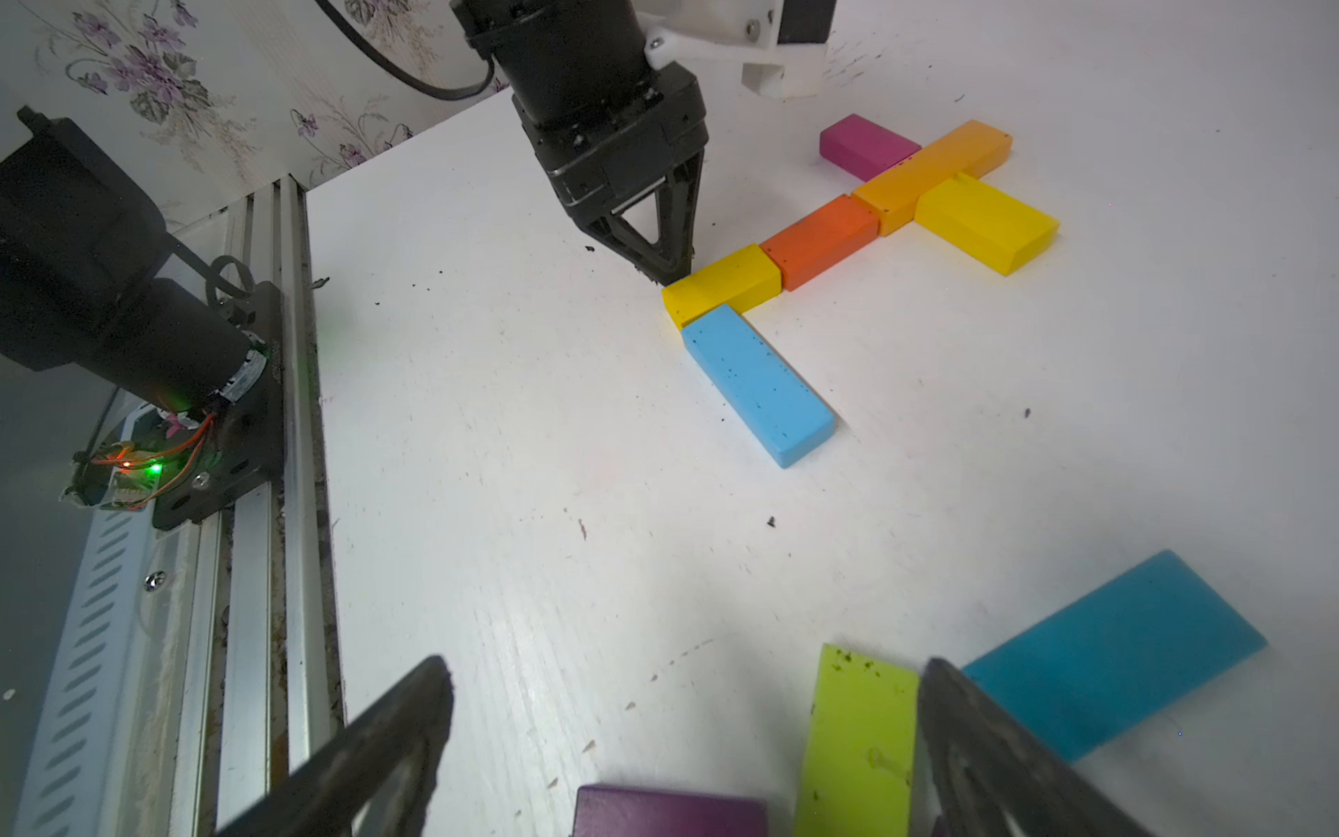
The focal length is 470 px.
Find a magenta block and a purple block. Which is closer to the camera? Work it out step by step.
Magenta block: at (866, 145), depth ≈ 29.4 cm
Purple block: at (670, 811), depth ≈ 14.2 cm
Compare the depths: 14.2 < 29.4
Closer to the camera: purple block
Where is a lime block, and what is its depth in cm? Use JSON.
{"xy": [859, 732], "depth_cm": 14.1}
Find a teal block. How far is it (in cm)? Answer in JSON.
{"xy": [1115, 652], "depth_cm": 14.1}
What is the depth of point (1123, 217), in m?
0.238
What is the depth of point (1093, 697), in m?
0.137
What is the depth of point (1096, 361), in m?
0.201
